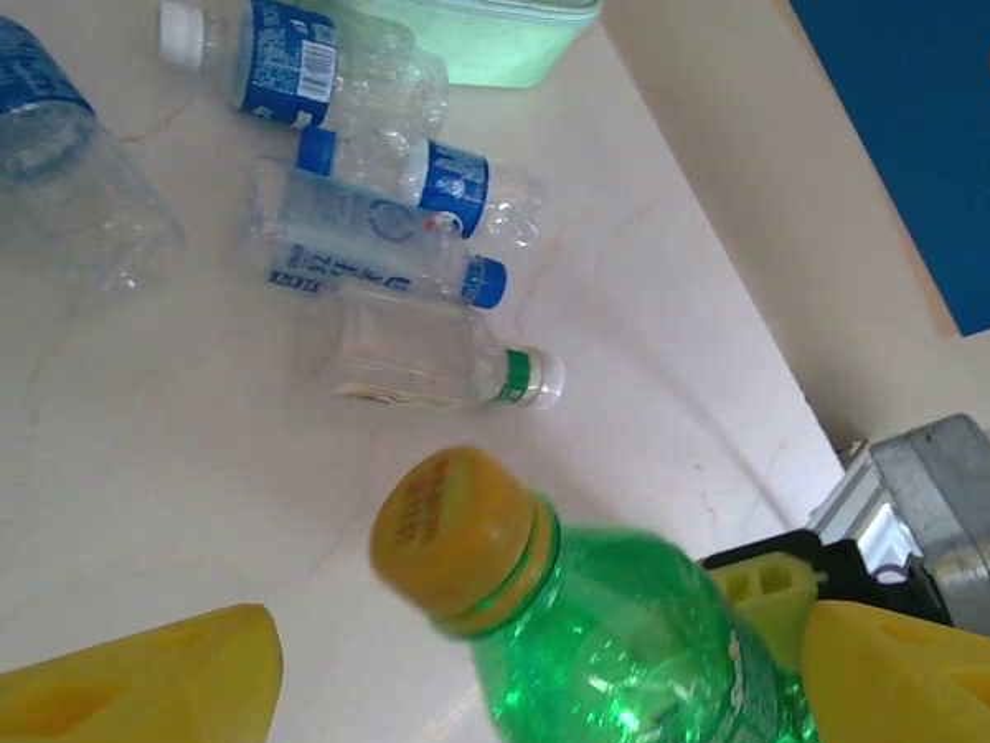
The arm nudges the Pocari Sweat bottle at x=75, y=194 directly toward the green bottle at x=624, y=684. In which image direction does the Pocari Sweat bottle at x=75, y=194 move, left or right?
right
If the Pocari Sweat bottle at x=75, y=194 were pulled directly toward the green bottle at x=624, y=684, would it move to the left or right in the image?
right
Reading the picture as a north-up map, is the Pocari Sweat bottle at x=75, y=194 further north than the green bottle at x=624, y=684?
yes
